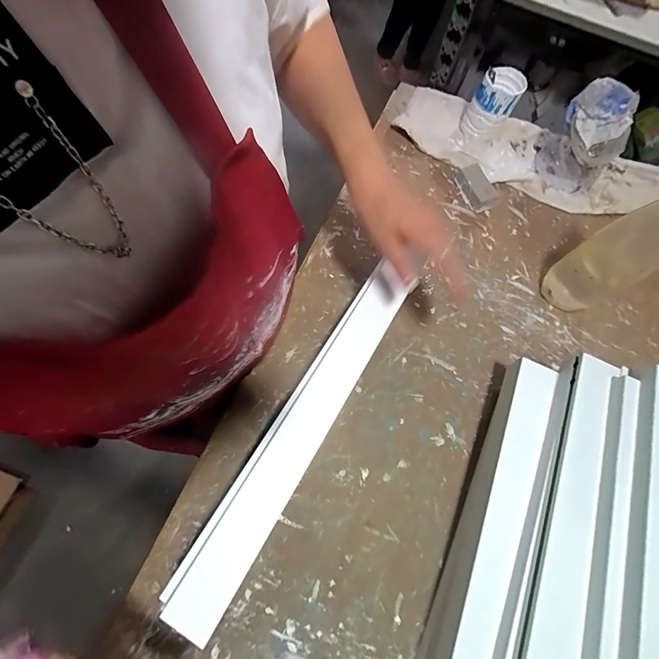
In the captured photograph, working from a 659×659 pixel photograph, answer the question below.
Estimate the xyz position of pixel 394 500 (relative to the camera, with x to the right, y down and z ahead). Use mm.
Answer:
(71, 186, 358)

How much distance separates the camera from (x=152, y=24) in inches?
5.38

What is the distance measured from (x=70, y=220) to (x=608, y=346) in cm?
58.2

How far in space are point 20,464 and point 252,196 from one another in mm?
1420

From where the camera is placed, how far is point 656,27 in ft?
3.008

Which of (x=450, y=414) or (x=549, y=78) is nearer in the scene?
(x=450, y=414)

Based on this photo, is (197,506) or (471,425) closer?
(197,506)

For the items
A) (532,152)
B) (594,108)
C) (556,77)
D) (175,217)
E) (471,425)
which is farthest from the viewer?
(556,77)

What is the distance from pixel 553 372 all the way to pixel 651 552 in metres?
0.164

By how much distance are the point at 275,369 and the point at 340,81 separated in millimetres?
303

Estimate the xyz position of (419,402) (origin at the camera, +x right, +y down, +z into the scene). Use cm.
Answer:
(10.9, 8.8, 39.6)

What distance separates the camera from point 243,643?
304 millimetres

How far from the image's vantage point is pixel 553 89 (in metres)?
1.296

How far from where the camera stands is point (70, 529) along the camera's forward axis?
1.073 m

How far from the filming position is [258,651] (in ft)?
0.993

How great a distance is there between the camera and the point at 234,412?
376mm

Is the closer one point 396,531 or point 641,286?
point 396,531

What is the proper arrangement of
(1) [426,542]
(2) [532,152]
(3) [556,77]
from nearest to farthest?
(1) [426,542] < (2) [532,152] < (3) [556,77]

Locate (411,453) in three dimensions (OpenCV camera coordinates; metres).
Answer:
(0.093, 0.142, 0.375)

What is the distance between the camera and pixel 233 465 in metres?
0.353

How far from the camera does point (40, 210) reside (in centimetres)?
14.1

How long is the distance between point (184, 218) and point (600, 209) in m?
0.635

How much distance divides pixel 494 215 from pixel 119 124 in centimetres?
51.7
